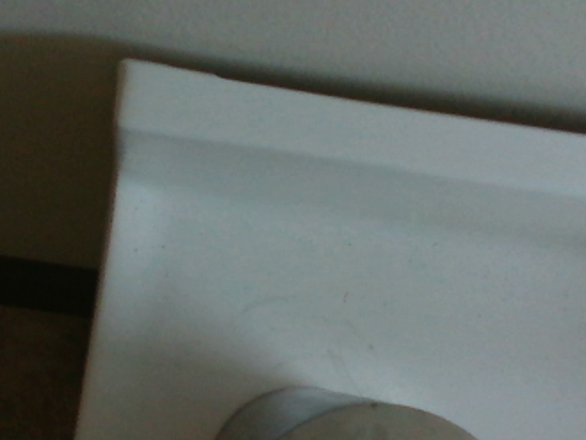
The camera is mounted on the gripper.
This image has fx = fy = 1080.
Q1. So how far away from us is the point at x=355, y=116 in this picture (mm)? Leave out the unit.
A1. 316

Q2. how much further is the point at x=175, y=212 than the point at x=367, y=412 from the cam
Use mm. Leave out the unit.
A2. 137

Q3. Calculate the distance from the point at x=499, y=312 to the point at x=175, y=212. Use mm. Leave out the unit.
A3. 114

